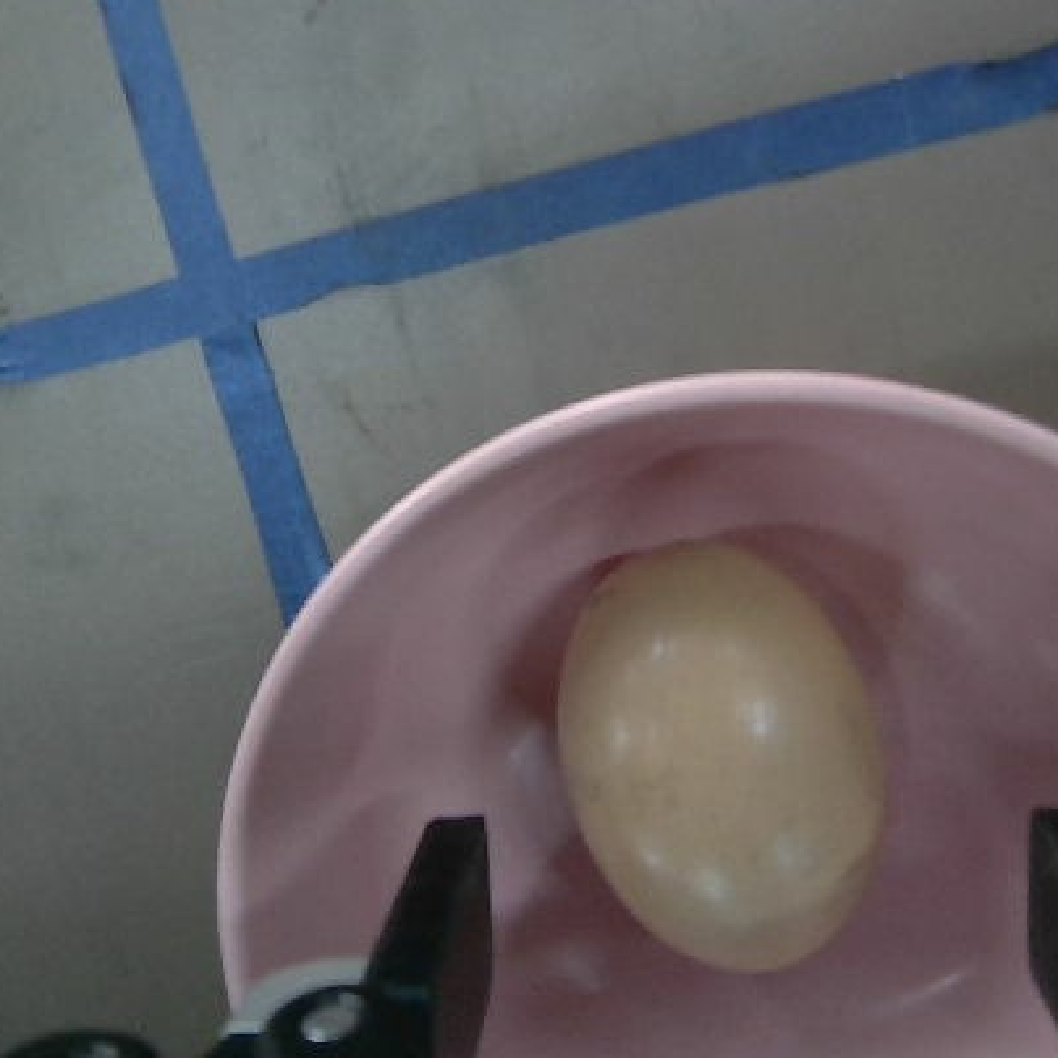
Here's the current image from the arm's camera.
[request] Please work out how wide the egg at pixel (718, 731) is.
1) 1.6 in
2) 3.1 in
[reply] 1) 1.6 in
